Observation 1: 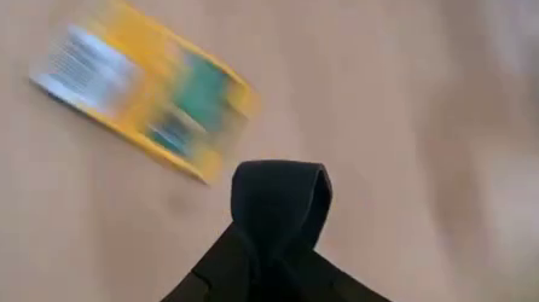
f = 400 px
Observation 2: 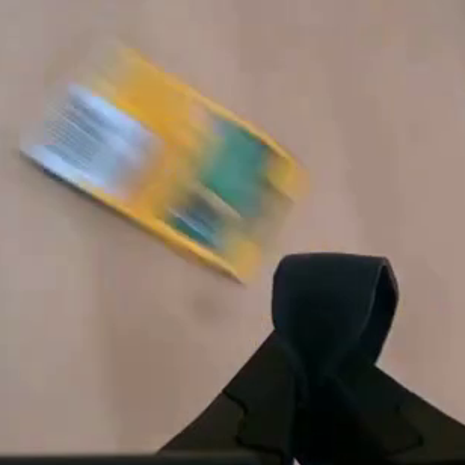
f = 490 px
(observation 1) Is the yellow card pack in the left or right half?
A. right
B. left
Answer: B.
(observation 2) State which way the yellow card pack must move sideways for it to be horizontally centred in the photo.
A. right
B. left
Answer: A.
